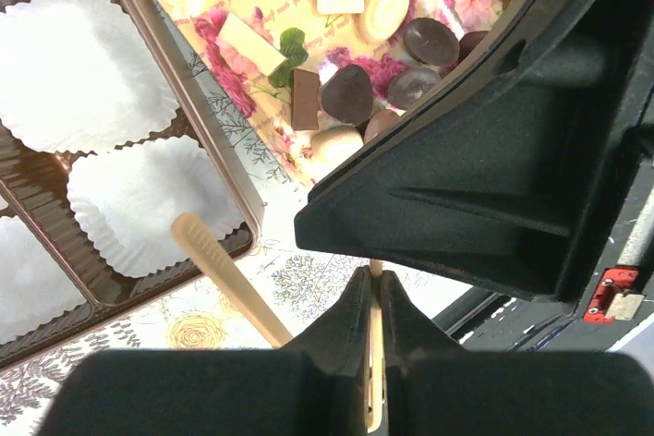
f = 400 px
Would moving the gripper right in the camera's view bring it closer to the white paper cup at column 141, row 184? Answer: No.
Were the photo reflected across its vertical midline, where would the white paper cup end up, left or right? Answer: Right.
